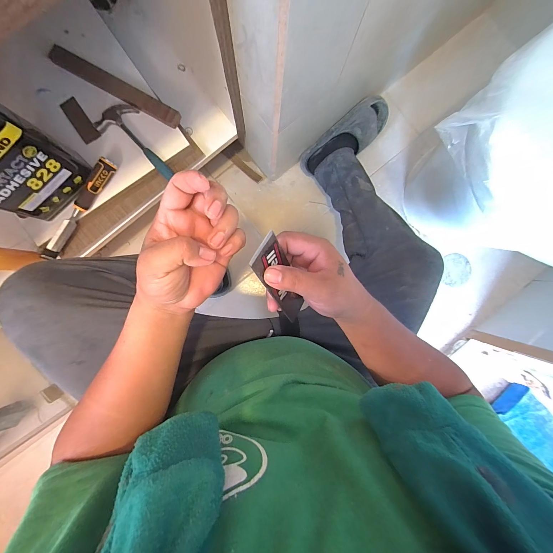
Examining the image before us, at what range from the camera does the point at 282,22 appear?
298 millimetres

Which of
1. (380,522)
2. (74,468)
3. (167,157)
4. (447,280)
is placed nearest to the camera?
(380,522)

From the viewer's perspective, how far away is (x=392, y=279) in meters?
0.48

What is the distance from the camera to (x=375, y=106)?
2.412ft

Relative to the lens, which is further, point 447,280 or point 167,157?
point 447,280

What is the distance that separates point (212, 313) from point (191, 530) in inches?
26.02

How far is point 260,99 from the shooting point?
1.575 feet

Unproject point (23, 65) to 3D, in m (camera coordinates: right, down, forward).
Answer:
(-0.595, -0.497, 0.598)

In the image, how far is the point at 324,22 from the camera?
1.130 feet

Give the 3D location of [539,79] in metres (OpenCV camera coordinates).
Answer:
(0.427, -0.320, 0.412)

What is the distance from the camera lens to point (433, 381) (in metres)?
0.32

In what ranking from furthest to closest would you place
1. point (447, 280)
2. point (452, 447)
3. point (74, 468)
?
point (447, 280) → point (74, 468) → point (452, 447)

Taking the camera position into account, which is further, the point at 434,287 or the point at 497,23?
the point at 497,23

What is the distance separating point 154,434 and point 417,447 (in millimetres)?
204

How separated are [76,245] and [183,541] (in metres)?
0.69

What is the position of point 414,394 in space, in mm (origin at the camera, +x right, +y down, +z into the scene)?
(129, 111, 238)

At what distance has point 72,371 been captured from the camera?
0.35 meters

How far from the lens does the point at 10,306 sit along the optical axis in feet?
1.09

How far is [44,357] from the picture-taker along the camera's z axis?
13.52 inches

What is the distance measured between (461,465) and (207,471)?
0.17 metres

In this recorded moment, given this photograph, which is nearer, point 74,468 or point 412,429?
point 412,429

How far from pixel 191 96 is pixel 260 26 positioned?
415 mm

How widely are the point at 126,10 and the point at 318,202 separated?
0.70 metres
